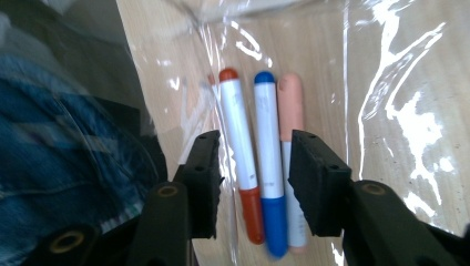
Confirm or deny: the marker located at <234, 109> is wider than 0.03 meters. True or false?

false

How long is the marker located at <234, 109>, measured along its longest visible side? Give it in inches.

about 5.3 inches

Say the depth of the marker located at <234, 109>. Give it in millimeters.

about 172 millimeters

